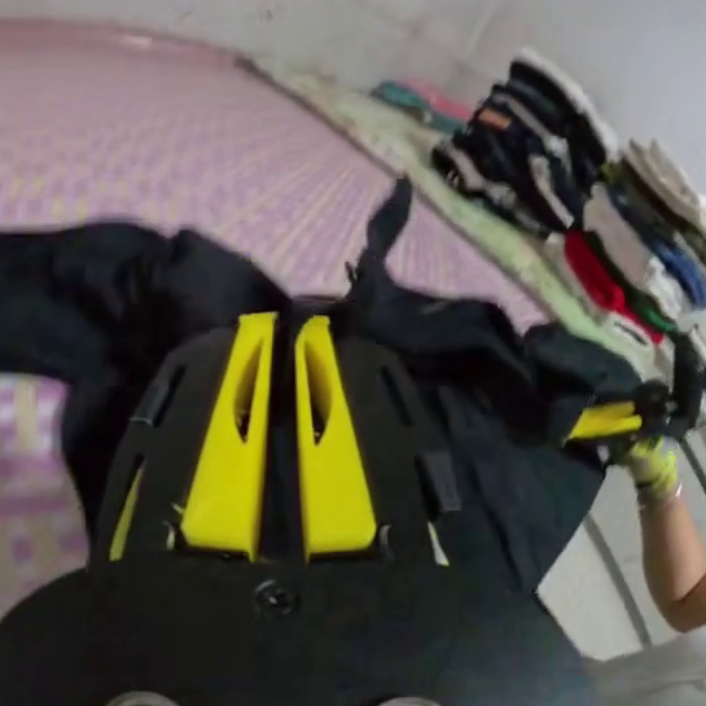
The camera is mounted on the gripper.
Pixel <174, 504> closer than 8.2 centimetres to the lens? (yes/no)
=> Yes.
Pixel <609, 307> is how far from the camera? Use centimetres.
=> Close to 67.3 centimetres.
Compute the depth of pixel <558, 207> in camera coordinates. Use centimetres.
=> Approximately 93.6 centimetres.
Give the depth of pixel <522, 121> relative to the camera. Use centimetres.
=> Looks like 77.7 centimetres.
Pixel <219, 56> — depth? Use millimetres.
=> Somewhere near 1162 millimetres.
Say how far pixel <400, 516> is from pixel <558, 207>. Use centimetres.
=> Straight line: 114.5 centimetres.
